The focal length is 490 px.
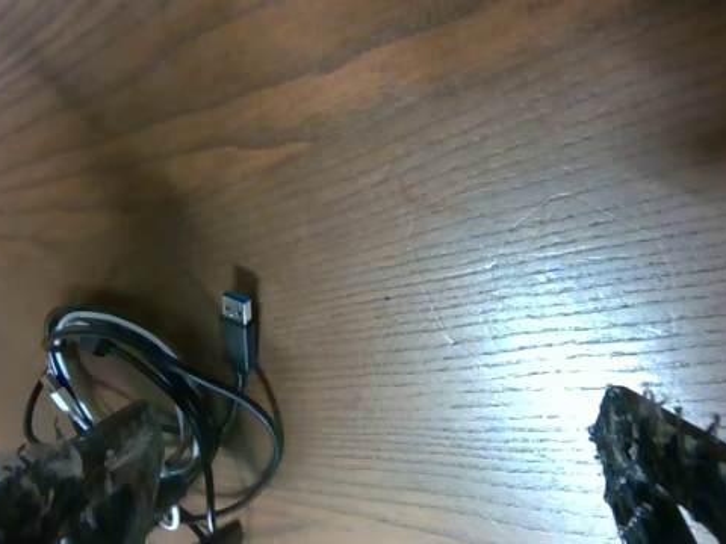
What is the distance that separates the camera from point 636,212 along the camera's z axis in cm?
13.4

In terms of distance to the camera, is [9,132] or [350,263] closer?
[350,263]

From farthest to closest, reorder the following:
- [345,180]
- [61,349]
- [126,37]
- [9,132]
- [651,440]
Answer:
[61,349]
[9,132]
[126,37]
[345,180]
[651,440]

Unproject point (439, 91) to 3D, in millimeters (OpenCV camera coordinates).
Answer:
(23, -54, 147)

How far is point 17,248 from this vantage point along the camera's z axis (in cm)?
29.4

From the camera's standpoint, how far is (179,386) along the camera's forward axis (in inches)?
9.72

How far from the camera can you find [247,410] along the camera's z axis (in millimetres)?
247

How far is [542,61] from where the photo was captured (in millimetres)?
131

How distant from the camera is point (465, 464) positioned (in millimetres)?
195

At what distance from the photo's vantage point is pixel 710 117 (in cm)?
11.9

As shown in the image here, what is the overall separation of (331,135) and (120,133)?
109 millimetres

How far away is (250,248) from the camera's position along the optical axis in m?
0.206

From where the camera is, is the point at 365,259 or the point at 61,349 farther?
the point at 61,349

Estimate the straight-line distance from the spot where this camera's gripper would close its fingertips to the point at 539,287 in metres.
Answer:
0.087

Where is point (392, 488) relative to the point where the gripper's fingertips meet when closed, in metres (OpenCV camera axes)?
(0.013, 0.063, 0.124)

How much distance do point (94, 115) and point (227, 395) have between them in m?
0.143

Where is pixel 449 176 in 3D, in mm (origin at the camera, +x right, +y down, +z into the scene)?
(27, -30, 155)

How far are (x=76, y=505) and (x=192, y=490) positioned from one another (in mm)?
256

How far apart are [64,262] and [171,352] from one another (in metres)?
0.089

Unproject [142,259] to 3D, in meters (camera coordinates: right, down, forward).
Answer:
(-0.108, -0.006, 0.242)

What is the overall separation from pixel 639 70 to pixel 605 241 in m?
0.046

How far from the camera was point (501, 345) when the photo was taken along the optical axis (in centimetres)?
16.8

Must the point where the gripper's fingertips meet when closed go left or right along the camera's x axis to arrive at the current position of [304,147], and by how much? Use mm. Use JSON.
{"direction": "left", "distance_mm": 21}

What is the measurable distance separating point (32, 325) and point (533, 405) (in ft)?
1.034

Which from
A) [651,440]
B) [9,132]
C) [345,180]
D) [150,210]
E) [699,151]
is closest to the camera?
[651,440]

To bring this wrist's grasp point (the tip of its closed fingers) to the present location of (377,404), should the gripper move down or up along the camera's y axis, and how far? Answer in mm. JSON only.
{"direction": "down", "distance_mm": 21}

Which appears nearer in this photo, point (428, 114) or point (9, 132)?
point (428, 114)
